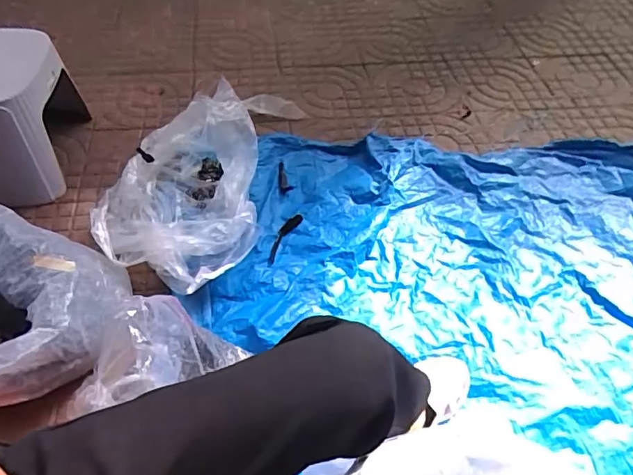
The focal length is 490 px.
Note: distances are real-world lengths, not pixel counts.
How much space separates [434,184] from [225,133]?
489 mm

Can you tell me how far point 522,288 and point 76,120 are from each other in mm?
1086

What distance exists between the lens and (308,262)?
99.9 cm

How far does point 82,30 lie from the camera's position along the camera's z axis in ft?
4.743

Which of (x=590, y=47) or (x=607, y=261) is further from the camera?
(x=590, y=47)

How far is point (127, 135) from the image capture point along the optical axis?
3.967 ft

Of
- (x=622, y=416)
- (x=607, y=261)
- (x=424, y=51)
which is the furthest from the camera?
(x=424, y=51)

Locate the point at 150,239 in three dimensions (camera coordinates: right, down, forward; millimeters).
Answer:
(-296, 4, 863)

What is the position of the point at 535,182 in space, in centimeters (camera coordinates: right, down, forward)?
(52.3, -13.1, 122.4)

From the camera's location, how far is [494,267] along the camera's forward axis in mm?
1039

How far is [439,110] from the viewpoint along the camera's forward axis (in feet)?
4.494

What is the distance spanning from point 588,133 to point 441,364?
87.5 centimetres

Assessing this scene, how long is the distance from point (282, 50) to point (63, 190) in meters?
0.846

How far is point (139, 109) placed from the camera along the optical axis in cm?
126.8

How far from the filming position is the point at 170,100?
1269 mm

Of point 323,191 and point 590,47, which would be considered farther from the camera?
point 590,47

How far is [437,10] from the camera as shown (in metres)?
1.754

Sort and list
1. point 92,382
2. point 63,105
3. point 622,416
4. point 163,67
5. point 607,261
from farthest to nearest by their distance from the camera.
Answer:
point 163,67, point 63,105, point 607,261, point 622,416, point 92,382

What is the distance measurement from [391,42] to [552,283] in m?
0.940

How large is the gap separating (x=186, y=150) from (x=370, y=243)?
0.450 metres

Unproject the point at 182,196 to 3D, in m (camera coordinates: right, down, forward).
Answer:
(-0.282, -0.085, 1.017)

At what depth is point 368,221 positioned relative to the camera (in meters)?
1.044

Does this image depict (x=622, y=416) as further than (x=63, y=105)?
No
